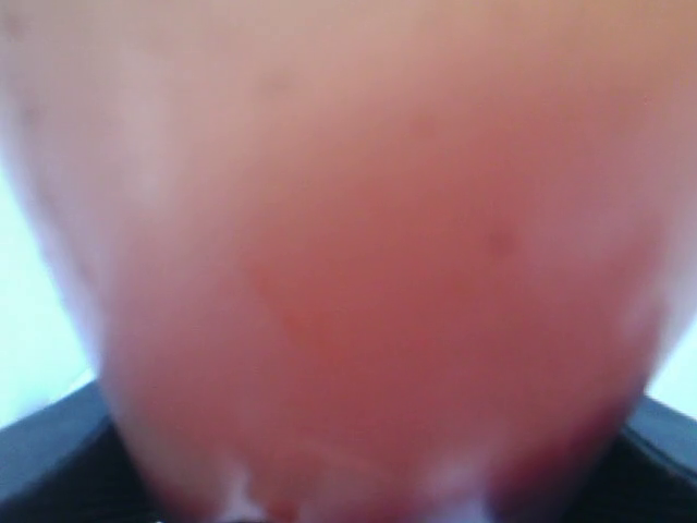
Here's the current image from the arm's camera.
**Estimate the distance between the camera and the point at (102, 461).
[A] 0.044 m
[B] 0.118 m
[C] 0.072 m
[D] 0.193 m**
C

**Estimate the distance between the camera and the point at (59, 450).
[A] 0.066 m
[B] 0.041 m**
A

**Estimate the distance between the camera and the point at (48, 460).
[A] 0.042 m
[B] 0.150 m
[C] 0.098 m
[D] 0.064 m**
D

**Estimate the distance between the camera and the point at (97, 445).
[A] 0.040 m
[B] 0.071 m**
B

